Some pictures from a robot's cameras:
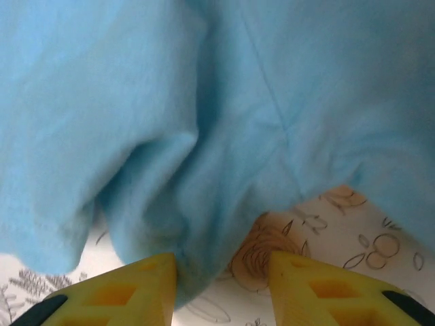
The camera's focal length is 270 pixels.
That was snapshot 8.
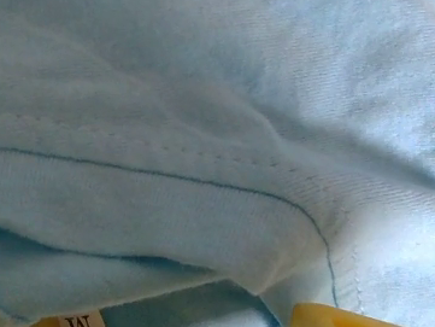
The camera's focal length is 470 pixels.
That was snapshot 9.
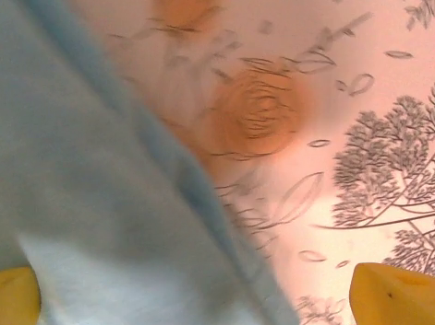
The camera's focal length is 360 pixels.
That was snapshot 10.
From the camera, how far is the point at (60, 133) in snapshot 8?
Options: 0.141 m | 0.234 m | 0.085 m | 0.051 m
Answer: 0.085 m
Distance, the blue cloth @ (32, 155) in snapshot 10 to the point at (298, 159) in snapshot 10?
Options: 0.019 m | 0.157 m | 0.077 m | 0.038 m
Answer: 0.077 m
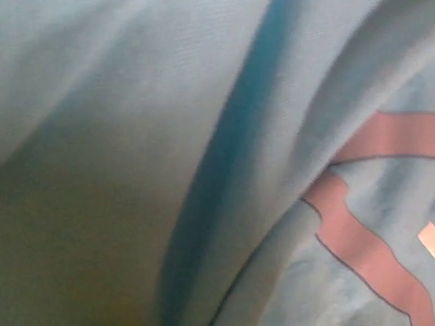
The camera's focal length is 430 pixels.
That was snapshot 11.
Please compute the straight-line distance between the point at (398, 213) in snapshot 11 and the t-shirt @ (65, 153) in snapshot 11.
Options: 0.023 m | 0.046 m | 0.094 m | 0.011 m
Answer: 0.094 m
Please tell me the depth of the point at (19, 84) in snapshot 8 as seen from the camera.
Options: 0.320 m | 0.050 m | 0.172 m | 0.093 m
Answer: 0.093 m
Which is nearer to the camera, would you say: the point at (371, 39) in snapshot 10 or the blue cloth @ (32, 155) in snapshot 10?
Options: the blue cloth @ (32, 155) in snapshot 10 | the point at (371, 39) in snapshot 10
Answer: the blue cloth @ (32, 155) in snapshot 10
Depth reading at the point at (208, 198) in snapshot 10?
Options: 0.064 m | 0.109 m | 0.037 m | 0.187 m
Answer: 0.109 m
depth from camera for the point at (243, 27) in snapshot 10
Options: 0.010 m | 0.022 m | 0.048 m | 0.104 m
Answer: 0.104 m
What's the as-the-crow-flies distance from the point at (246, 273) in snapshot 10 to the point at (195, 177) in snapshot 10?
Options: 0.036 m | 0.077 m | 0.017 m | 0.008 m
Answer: 0.036 m
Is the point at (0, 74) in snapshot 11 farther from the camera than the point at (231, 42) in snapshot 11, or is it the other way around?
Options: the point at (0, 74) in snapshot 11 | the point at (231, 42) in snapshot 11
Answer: the point at (231, 42) in snapshot 11
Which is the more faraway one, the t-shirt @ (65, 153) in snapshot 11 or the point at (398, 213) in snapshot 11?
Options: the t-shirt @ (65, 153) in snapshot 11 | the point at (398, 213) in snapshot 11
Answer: the point at (398, 213) in snapshot 11
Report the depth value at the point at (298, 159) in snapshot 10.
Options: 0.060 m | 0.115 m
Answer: 0.115 m
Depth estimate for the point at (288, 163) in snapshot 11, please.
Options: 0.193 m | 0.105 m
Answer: 0.105 m
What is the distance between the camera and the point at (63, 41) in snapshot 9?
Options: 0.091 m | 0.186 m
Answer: 0.091 m
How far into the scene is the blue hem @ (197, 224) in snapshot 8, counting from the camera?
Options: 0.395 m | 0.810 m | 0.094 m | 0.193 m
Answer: 0.094 m
